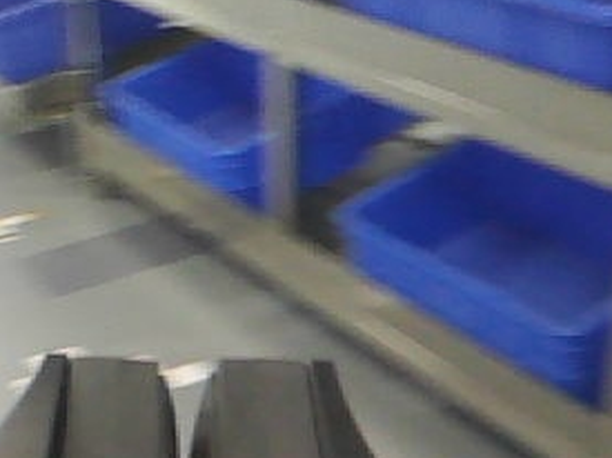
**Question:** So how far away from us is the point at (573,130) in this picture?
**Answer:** 47.7 in

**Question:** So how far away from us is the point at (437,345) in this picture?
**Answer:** 63.2 in

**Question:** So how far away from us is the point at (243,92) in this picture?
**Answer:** 84.9 in

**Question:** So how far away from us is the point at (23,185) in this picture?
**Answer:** 90.9 in

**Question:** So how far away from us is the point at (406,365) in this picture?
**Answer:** 65.7 in

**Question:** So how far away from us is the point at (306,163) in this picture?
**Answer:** 73.1 in

